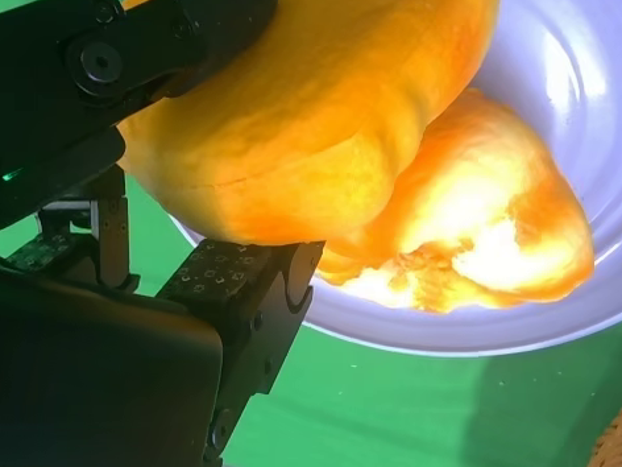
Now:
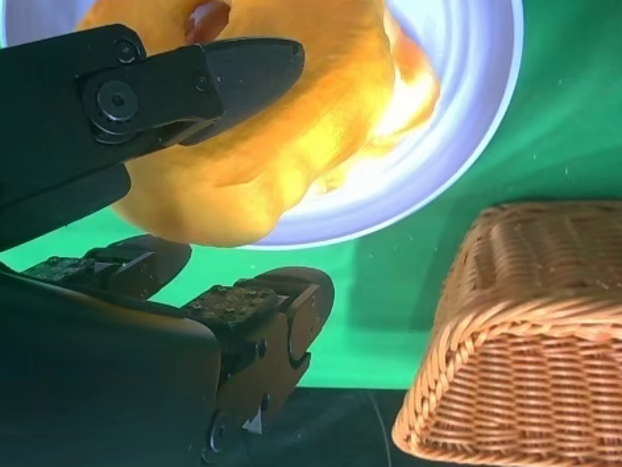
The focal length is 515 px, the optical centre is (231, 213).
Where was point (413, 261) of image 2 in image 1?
[557, 403]
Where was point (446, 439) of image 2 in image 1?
out of view
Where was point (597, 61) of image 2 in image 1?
out of view
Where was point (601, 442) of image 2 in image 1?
out of view
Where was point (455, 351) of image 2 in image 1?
out of view
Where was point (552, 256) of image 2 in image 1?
out of view
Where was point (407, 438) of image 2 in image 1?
out of view
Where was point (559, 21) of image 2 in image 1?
out of view
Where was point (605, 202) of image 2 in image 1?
out of view
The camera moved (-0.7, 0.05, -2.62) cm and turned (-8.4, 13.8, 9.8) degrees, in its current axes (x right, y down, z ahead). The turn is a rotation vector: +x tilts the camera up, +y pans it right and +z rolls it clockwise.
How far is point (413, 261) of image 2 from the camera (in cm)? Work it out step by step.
Same point in image 1: (557, 403)
Lens distortion: small
With the camera's turn undone = (557, 403) rotated by (8.4, -13.8, -9.8) degrees = (414, 266)
Disparity in y = 266 - 261 = 5 px, too small to triangulate
Depth: about 31.0 cm
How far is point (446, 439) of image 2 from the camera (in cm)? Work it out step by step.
Same point in image 1: out of view, so can't triangulate
Depth: about 32.1 cm
